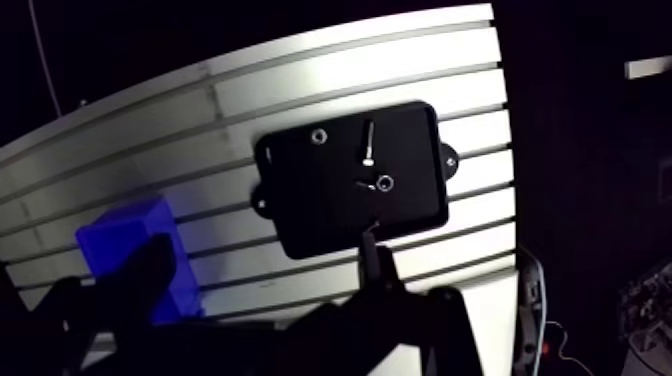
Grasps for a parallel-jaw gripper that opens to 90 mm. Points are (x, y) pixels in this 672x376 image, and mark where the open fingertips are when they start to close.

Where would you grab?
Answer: [[351, 145], [385, 141]]

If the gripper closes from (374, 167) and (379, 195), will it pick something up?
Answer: Yes

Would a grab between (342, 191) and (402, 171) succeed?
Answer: Yes

